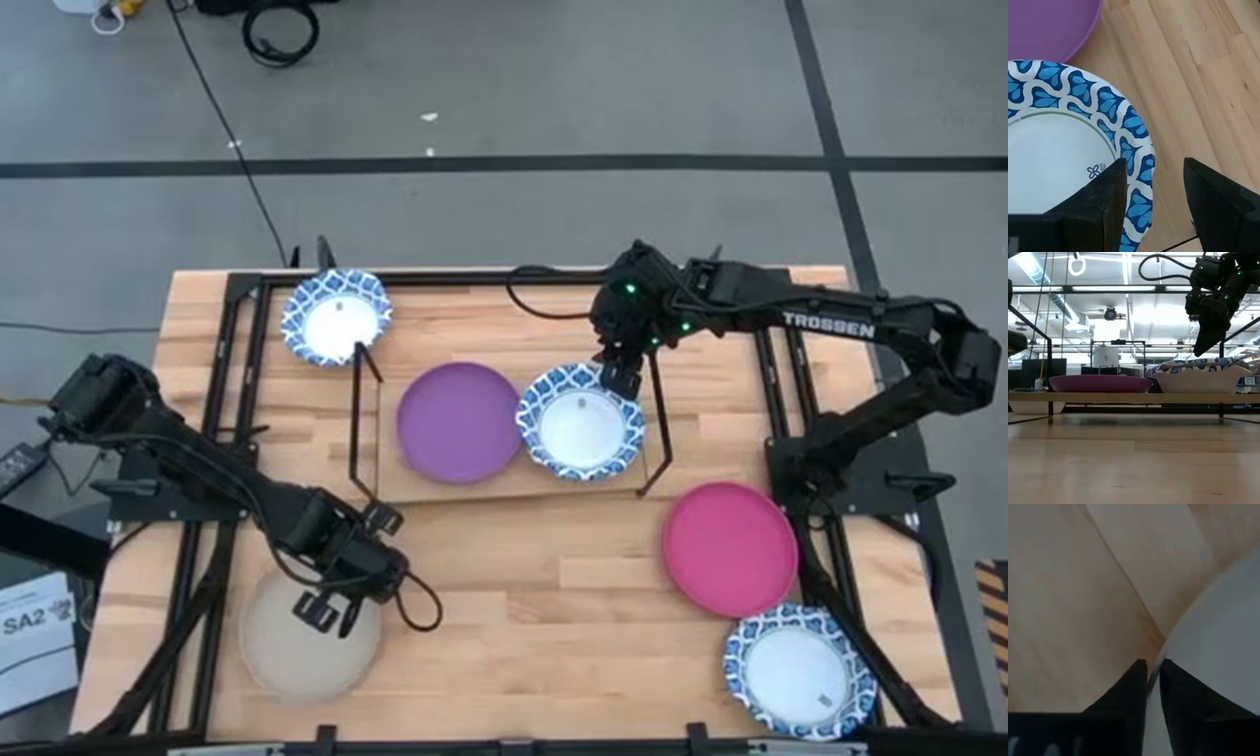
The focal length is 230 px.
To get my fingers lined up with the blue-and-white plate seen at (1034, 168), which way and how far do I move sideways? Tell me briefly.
Something like 0.097 metres left.

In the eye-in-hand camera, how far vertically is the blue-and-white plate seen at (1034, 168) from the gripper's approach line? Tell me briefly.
0.044 metres down relative to the gripper axis.

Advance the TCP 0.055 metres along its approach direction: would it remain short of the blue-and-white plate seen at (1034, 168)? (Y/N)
Y

